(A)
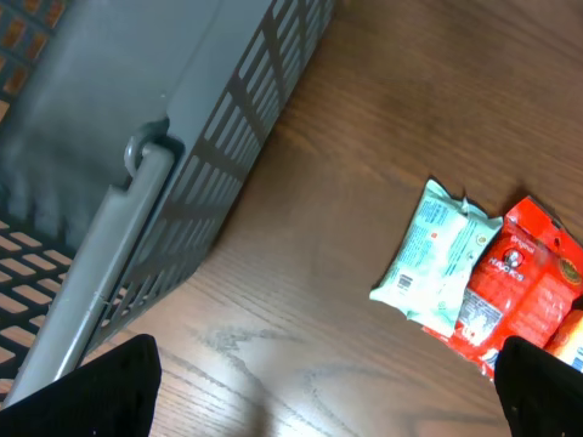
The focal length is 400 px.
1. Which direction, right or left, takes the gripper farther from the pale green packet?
left
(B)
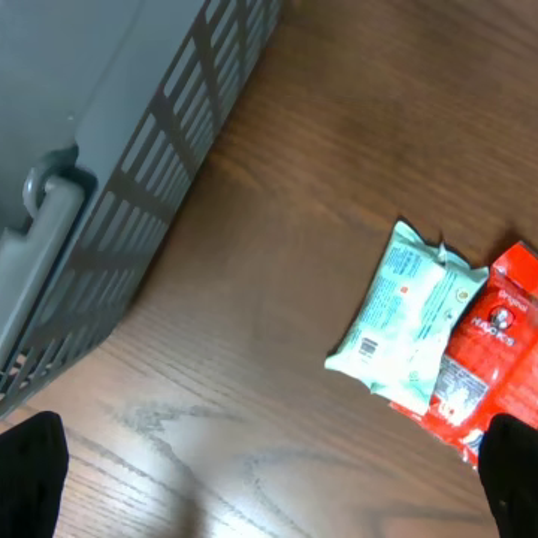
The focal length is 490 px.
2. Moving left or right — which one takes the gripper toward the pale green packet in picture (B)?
right
